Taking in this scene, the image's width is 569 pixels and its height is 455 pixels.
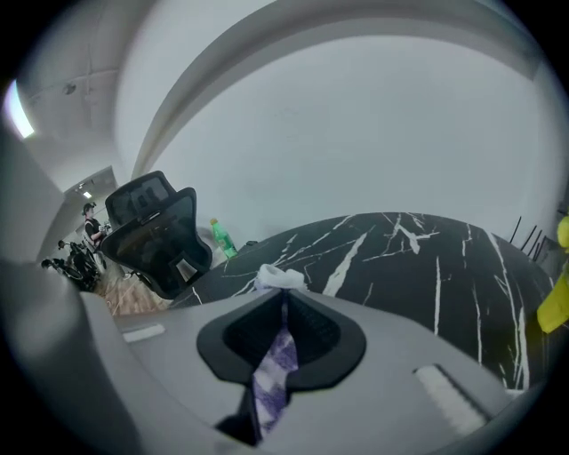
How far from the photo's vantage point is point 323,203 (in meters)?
0.627

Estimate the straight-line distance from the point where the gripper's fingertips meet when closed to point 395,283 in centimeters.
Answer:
16.8

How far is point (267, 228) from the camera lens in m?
0.864

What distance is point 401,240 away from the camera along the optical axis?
21.1 centimetres

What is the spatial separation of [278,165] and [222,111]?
43.7cm

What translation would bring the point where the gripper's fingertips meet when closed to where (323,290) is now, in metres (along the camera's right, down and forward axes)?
(0.058, 0.042, 0.071)

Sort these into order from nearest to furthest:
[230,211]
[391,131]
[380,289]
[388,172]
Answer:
[380,289] → [391,131] → [388,172] → [230,211]

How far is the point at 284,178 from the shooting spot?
2.079ft

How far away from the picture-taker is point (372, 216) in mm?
302

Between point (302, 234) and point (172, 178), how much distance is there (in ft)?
4.621

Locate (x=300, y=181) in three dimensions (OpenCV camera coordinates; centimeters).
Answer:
(5.9, -20.0, 61.3)

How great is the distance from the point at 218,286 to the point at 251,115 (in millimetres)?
692

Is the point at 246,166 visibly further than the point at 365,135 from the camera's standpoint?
Yes

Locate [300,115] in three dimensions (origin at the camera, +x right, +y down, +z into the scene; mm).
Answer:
(54, -436, 453)

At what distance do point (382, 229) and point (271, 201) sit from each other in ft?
1.912

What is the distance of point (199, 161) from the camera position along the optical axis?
30.63 inches

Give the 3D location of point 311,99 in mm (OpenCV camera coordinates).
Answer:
(93, -480, 404)

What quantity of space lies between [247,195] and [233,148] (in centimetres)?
28.0

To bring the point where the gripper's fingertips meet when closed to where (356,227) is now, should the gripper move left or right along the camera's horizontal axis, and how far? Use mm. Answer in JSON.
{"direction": "right", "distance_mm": 160}

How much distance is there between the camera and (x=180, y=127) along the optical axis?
26.70 inches

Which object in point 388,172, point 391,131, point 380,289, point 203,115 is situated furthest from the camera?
point 203,115

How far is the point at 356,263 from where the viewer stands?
20.2 cm

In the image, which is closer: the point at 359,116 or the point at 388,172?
the point at 359,116

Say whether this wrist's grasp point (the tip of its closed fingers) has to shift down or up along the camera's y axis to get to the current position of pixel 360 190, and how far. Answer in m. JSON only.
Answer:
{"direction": "up", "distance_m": 0.197}

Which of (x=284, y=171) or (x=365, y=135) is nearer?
(x=365, y=135)

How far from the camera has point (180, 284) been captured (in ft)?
2.192

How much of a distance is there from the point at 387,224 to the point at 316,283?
213 millimetres
